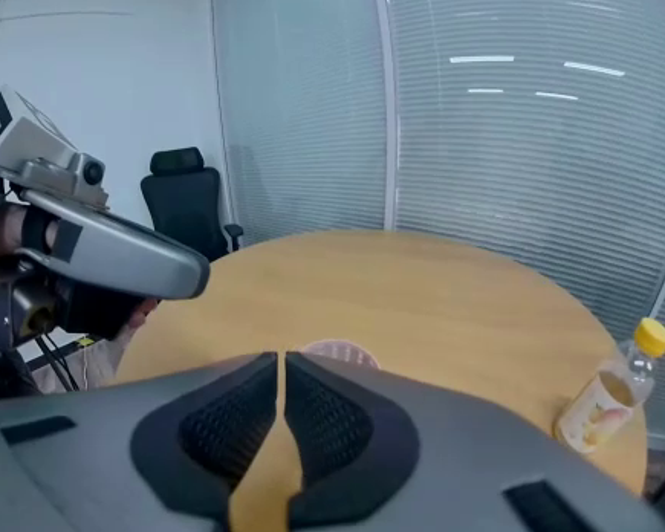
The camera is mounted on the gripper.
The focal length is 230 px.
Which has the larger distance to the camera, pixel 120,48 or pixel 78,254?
pixel 120,48
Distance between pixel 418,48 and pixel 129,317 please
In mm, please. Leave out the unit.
995
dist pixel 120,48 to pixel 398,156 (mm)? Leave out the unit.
1650
